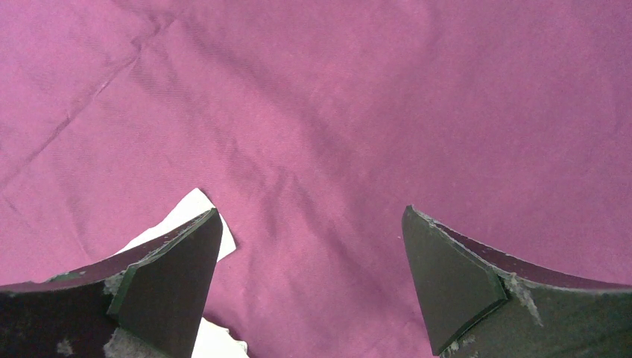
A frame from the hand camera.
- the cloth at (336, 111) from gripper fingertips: 12.8 cm
